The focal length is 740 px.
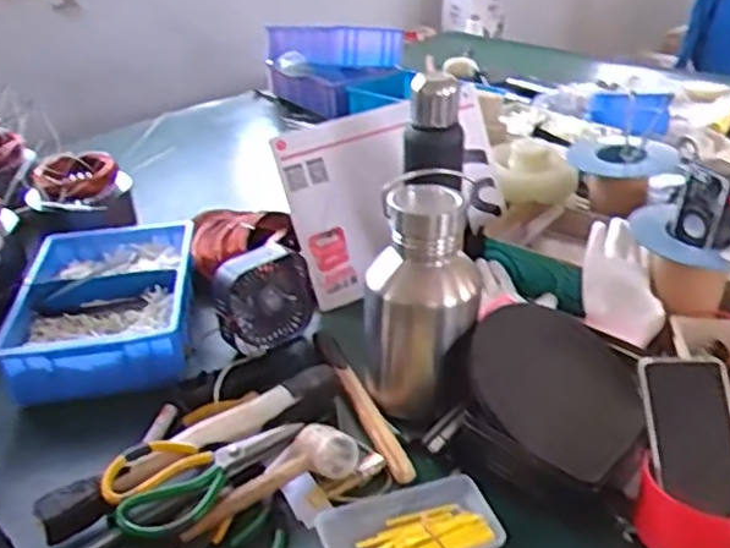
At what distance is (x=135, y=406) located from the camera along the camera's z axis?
0.887 m

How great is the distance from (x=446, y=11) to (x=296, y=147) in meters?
1.898

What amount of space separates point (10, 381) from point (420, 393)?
47.9 centimetres

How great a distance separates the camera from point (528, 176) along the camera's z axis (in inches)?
45.34

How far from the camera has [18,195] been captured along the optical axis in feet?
3.777

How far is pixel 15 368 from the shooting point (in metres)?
0.835

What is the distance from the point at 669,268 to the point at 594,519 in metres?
0.350

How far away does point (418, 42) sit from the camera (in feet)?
7.666

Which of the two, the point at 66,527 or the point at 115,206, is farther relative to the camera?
the point at 115,206

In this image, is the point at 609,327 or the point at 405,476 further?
the point at 609,327

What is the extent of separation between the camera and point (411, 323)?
2.557ft

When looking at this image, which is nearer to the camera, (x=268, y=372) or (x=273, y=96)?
(x=268, y=372)

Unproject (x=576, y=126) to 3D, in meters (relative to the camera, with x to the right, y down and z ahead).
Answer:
(0.398, -0.278, 1.394)

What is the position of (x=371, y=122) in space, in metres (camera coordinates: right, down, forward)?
(0.009, -0.219, 1.065)

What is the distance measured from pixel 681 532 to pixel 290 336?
19.48 inches

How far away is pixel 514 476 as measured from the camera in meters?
0.708

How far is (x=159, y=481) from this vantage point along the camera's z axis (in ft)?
2.244

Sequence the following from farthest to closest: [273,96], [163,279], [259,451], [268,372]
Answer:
[273,96] → [163,279] → [268,372] → [259,451]

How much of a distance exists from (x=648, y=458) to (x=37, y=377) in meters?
0.657

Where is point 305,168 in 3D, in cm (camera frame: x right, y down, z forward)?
(-8.3, -14.7, 101.6)

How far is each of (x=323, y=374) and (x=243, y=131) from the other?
119.8 centimetres

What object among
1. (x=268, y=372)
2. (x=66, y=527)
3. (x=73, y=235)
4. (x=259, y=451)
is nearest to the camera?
(x=66, y=527)

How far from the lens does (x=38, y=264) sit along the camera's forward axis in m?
1.046
